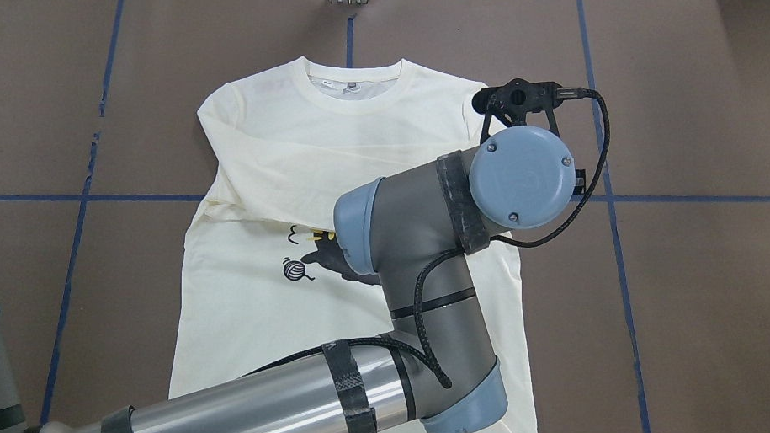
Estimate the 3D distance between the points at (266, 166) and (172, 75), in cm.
24.9
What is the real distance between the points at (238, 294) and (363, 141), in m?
0.310
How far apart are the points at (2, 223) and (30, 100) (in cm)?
21.8
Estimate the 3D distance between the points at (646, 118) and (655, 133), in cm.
3.1
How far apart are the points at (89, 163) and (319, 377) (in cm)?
65.7
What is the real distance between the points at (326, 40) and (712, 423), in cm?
82.9
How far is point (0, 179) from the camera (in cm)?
90.0
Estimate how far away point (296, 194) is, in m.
0.892
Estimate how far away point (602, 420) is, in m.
0.788
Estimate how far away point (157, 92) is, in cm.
96.7
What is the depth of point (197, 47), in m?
0.994
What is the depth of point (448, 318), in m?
0.467
